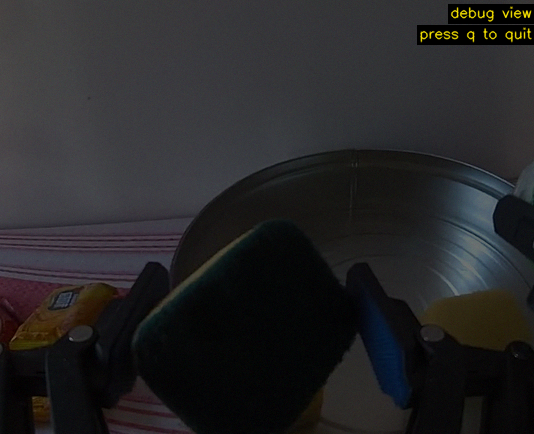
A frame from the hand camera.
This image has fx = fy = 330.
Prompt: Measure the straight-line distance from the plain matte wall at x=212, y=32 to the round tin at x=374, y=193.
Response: around 206 millimetres

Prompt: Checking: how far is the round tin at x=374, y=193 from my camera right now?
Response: around 299 millimetres

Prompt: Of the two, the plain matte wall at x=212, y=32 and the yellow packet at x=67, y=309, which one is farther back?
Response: the plain matte wall

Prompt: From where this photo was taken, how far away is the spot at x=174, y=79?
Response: around 263 millimetres

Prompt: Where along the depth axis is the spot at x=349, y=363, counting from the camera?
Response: around 187 millimetres

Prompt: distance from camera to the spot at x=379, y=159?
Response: around 283 millimetres

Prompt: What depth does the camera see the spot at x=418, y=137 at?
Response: around 303 millimetres

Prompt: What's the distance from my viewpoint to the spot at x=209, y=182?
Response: around 320 millimetres

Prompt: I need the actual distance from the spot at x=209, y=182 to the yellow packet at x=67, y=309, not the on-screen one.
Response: around 182 millimetres

